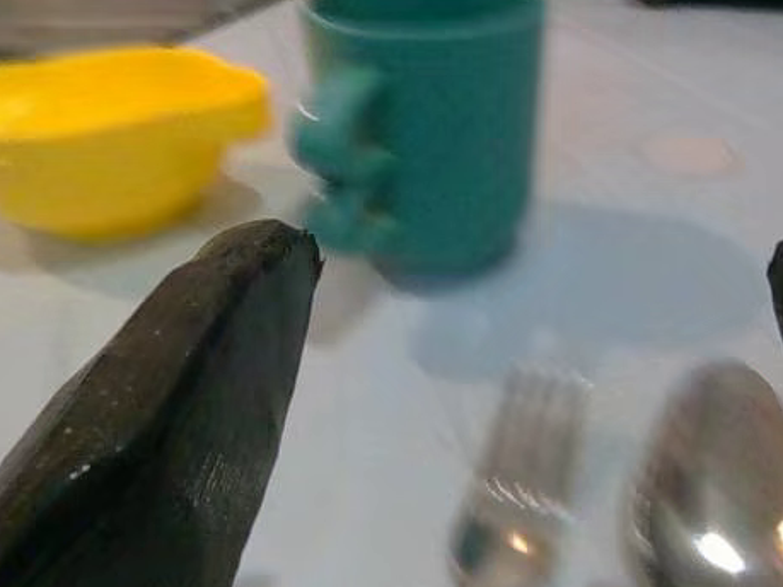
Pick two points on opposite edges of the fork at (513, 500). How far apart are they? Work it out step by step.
Physical span: about 2.5 cm
Edges: (469, 486), (570, 518)
Apparent span = sqrt((570 - 469)^2 + (518 - 486)^2) = 106 px
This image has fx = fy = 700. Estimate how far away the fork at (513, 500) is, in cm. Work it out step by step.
Distance from the camera = focal length * physical span / apparent span = 700 * 2.5 / 106 = 16.5 cm
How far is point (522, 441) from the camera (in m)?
0.18
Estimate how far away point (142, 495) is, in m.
0.06
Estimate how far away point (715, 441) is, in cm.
15.8
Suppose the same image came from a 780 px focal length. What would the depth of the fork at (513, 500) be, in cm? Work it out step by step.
Distance from the camera = focal length * physical span / apparent span = 780 * 2.5 / 106 = 18.4 cm
